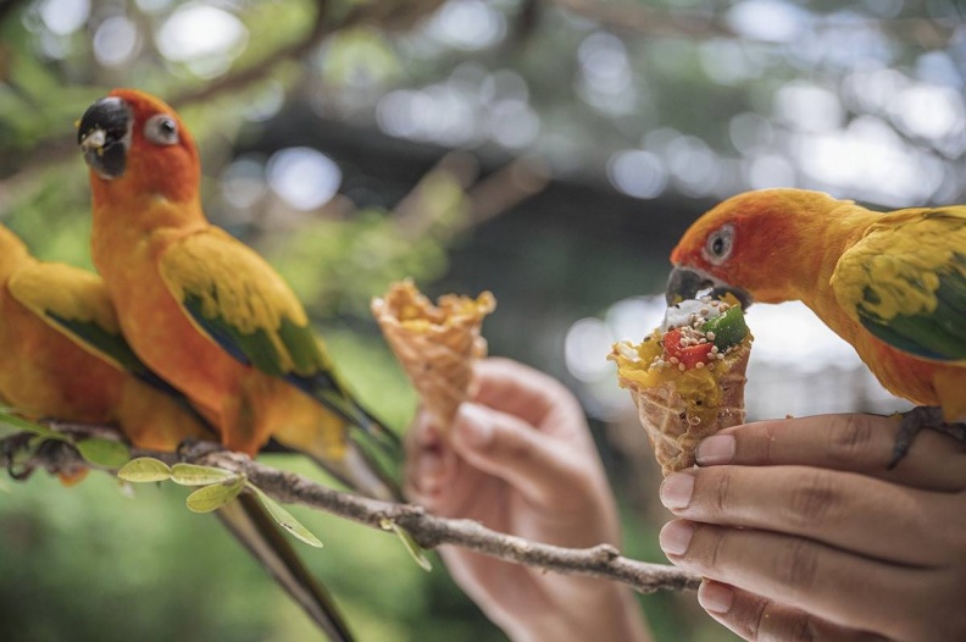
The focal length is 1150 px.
**Guess how far the empty waffle cone seen at (434, 343) is from the lens. Give it in inches. Use a full sentence.**
Relative to the camera, the empty waffle cone seen at (434, 343) sits at a depth of 15 inches.

**So how far away from us is pixel (465, 493) in this picture? Give it in inches. Use a full sentence.**
Pixel (465, 493) appears at a camera distance of 19 inches.

**Is the gap between the camera and pixel (217, 337) smaller than 7 inches? Yes or no?**
No.

**Guess how far pixel (135, 112) is from the lens. Give it in inches. Use a full sentence.**
Pixel (135, 112) is at a depth of 13 inches.

